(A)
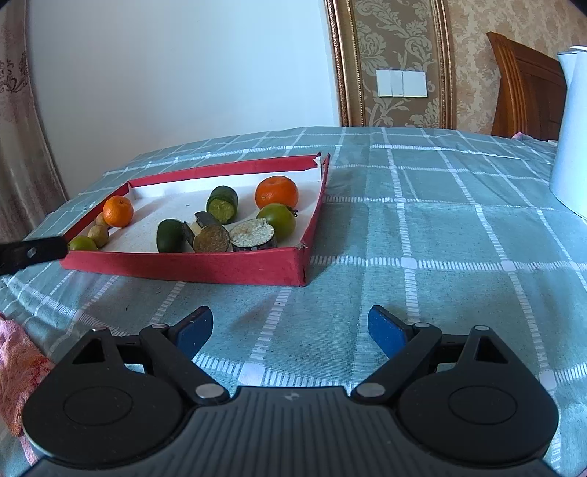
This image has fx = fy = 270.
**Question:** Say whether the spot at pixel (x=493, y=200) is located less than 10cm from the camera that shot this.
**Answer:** no

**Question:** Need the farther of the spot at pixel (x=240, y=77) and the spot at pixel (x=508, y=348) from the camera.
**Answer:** the spot at pixel (x=240, y=77)

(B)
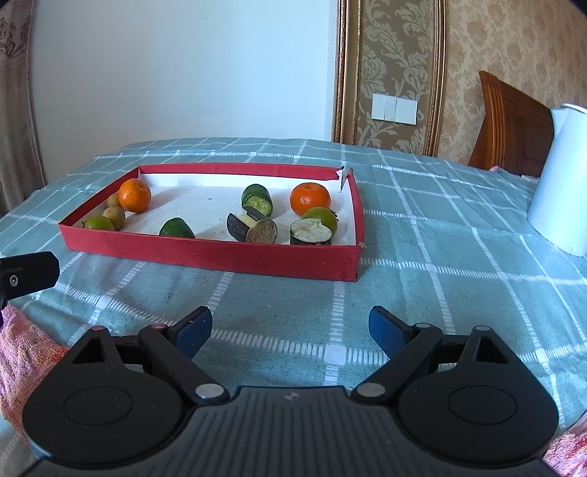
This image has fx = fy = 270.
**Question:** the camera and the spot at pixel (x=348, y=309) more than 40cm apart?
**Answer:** no

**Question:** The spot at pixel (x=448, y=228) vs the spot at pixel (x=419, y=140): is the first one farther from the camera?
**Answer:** no

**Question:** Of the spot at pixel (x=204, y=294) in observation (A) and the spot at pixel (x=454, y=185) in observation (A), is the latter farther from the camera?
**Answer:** yes

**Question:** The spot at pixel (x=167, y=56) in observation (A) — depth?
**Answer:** ~69.6cm

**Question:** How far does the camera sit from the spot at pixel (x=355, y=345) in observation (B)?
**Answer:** ~16.2cm

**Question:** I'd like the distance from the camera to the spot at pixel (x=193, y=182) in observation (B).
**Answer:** ~36.9cm

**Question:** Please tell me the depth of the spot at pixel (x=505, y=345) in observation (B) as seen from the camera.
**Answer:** ~6.5cm

